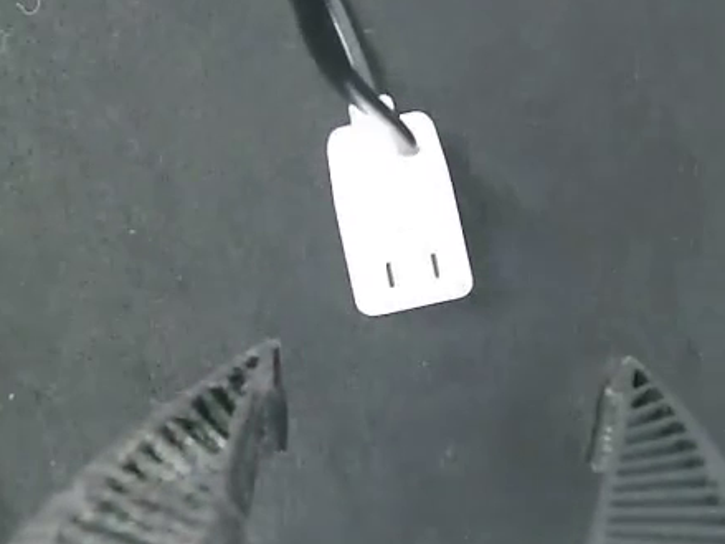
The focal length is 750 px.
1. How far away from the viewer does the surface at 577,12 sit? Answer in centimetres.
20.9
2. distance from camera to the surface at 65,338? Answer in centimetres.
19.9
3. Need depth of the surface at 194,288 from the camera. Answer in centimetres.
20.0
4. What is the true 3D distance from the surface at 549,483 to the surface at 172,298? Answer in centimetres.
11.5
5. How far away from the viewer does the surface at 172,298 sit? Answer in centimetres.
20.0
